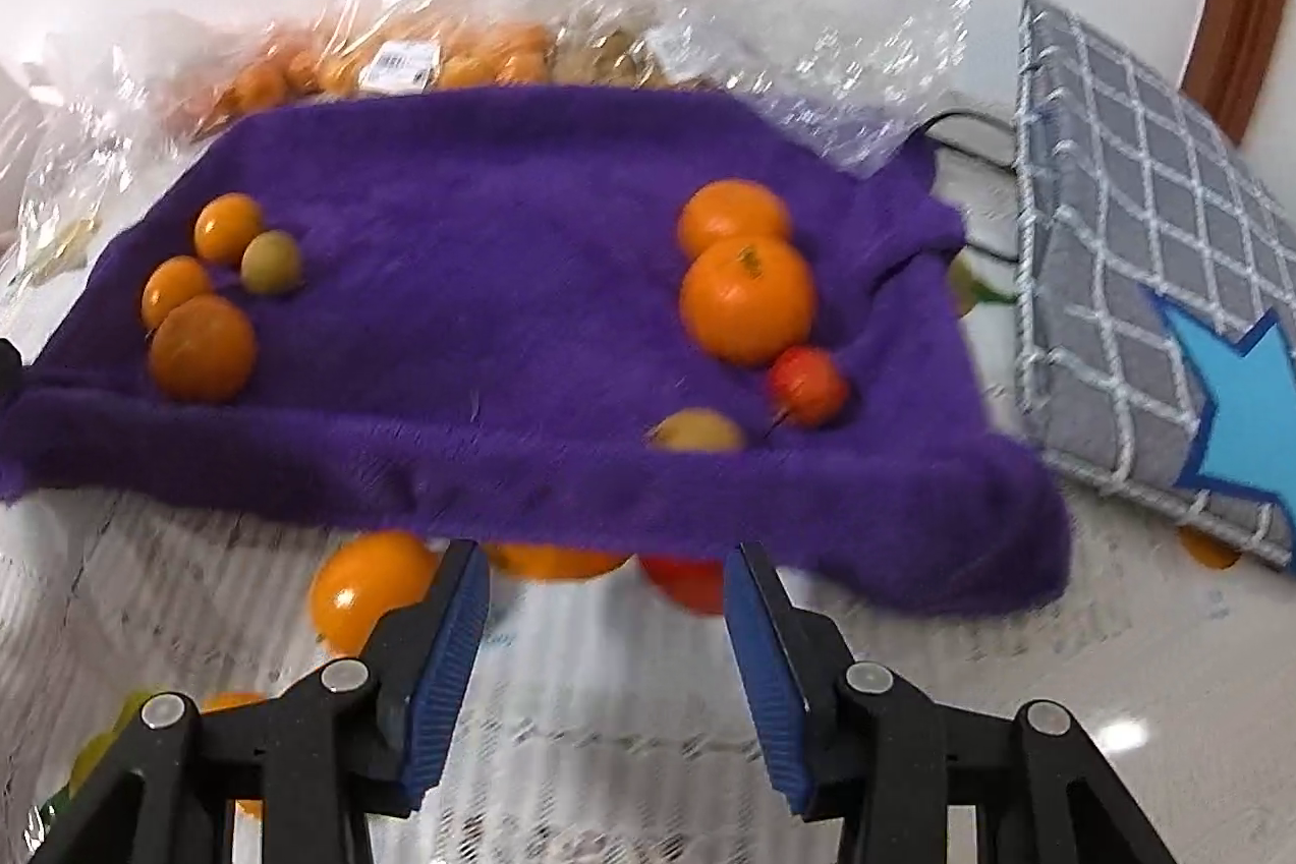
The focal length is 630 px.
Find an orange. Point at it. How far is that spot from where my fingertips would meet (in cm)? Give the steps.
Where the fingertips would meet: pixel (609, 571), depth ≈ 12.9 cm
Orange: pixel (747, 300), depth ≈ 17.9 cm
Ahead = object depth − fingertip depth = 17.9 − 12.9 = 5.0 cm
Right of the fingertips ≈ 4.1 cm
Down from the fingertips ≈ -6.5 cm
Distance = √(ahead² + right² + down²) = √(5.0² + 4.1² + (-6.5)²) = 9.2 cm
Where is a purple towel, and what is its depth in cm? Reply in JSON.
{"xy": [482, 346], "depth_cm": 21.0}
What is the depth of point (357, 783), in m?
0.064
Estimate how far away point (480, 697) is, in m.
0.142
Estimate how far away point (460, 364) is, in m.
0.205
